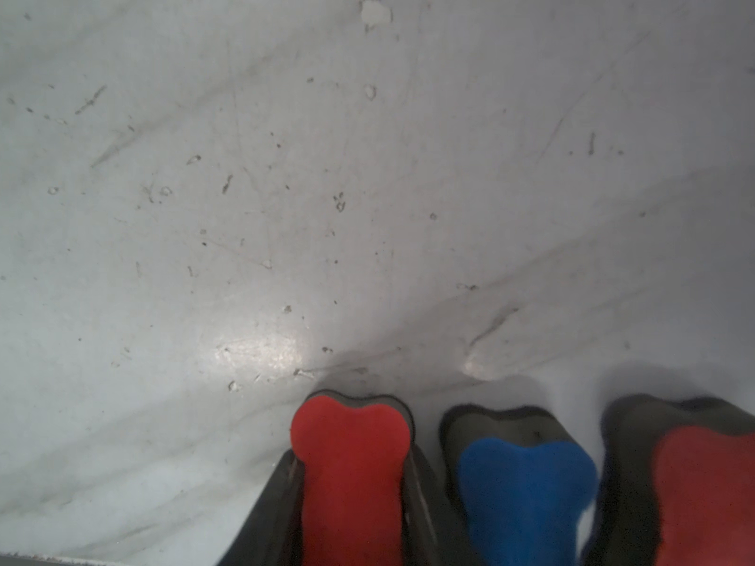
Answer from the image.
Right now, the blue eraser at (523, 479) is 1.8 inches from the gripper tips.
Lining the jaws up with the red eraser at (350, 430) requires a translation of 0.0 inches left and 0.6 inches up.
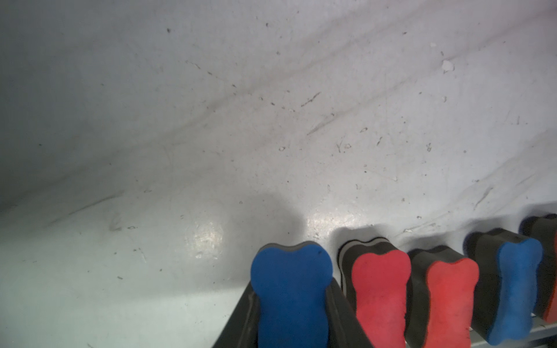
Right now, the blue eraser at (290, 288) is 0.7 inches from the gripper tips.
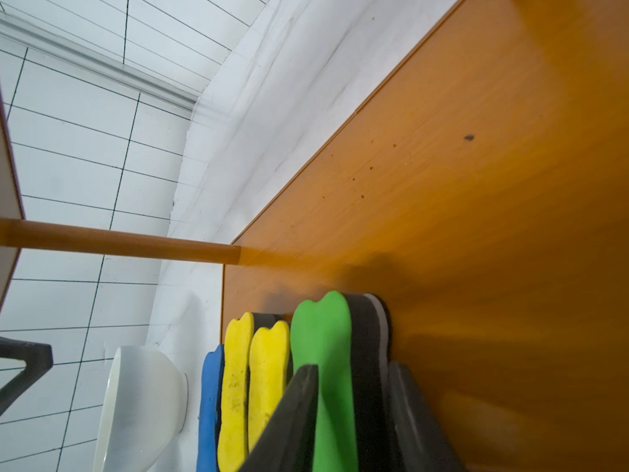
Right now, the green eraser at (321, 336) is 0.7 inches from the gripper tips.
